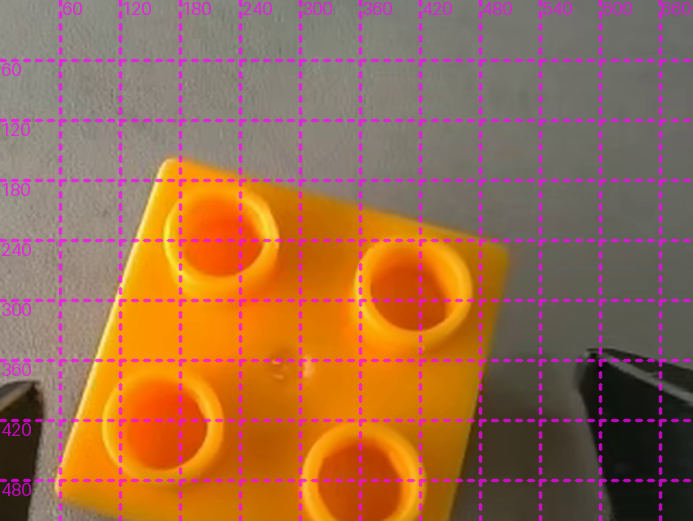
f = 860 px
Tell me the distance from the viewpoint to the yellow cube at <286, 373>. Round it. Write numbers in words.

Three inches.

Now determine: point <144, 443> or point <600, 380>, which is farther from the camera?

Point <600, 380>.

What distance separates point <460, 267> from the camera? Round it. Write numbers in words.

Three inches.

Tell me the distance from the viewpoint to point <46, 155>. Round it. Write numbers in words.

Four inches.

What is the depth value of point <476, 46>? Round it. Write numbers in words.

Five inches.

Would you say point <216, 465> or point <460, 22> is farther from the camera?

Point <460, 22>.

